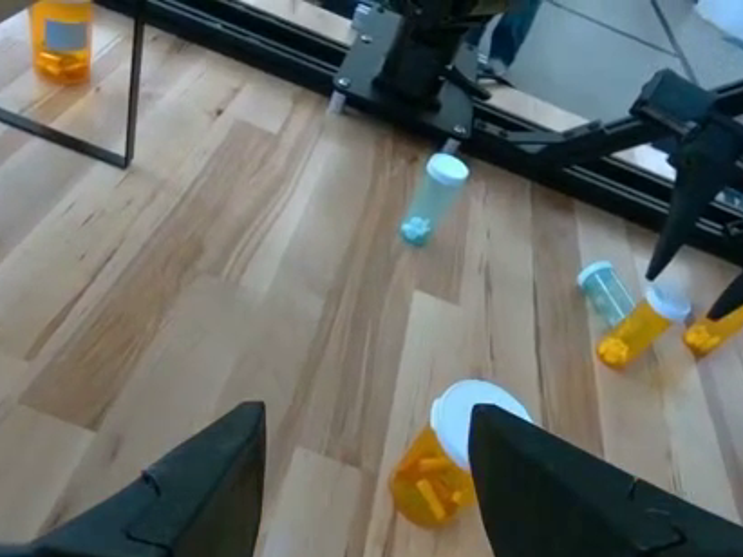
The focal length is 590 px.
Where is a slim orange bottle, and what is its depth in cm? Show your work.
Position in the image: (71, 44)
Endpoints: (33, 42), (91, 42)
Apparent size = 91 - 33 = 58 px
Real size ≈ 3.8 cm
Depth = focal length * real size / apparent size = 590 * 3.8 / 58 = 38.7 cm
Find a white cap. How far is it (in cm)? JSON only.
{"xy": [452, 436], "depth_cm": 23.9}
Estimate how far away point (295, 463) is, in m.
0.284
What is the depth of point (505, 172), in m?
0.528
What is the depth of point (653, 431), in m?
0.370
